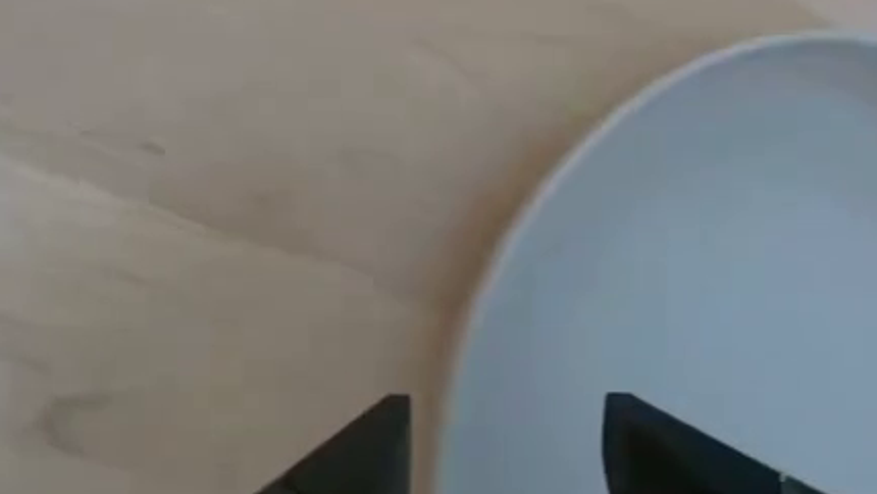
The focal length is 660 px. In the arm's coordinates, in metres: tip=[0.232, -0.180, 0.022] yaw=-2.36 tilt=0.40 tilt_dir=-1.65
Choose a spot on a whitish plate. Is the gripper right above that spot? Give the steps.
Whitish plate: pixel (790, 264)
Spot straight below the gripper: (453, 385)
Error right in the image: about 0.088 m
Error up in the image: about 0.024 m
Image right, in the arm's axes = (cos(yaw), sin(yaw)) = (cos(-2.36), sin(-2.36)) = (-0.710, -0.704)
Image up, in the arm's axes = (-sin(yaw), cos(yaw)) = (0.704, -0.710)
Move = error right * image right + error up * image up = 0.088 * (-0.710, -0.704) + 0.024 * (0.704, -0.710) = (-0.046, -0.079) m
Goal = tip + move = (0.232, -0.180) + (-0.046, -0.079) = (0.186, -0.259) m
Distance to move = sqrt((-0.046)^2 + (-0.079)^2) = 0.091 m
Lined up (within 0.02 m)? 0.091 >= 0.02, so no
